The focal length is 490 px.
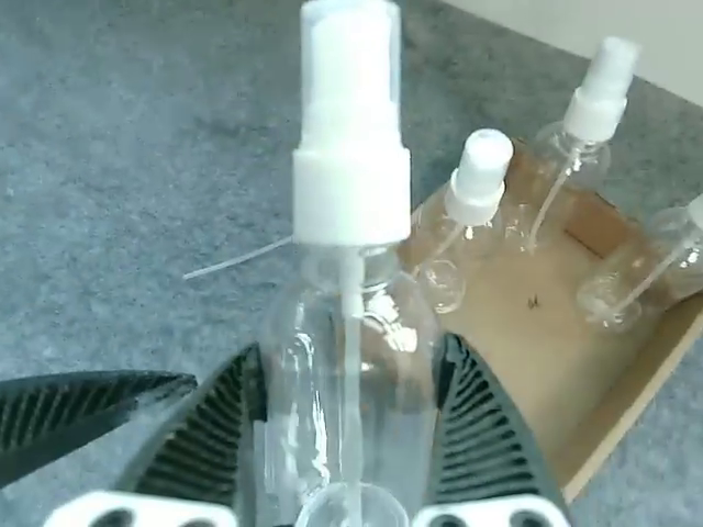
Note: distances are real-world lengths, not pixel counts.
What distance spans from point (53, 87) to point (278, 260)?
0.791 feet

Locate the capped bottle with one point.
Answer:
[348, 318]

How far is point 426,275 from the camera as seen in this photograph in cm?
29.3

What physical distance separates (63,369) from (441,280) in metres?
0.229

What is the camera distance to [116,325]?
30.3 centimetres

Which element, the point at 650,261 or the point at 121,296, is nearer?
the point at 650,261

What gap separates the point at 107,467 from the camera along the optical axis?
0.269 metres

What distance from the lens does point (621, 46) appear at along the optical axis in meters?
0.205

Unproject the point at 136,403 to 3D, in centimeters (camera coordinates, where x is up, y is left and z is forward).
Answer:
(-3.9, 6.4, 14.0)

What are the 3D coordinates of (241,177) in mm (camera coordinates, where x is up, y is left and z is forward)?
(61, 87, 348)

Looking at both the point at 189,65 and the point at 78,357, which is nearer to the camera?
the point at 78,357

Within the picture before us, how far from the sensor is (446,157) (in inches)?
13.90

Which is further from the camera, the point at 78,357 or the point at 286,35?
the point at 286,35

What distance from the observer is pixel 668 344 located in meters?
0.254

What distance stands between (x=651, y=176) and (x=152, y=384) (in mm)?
341

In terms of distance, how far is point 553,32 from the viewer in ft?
1.269

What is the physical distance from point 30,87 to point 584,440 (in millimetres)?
458

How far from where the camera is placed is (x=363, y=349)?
4.01 inches
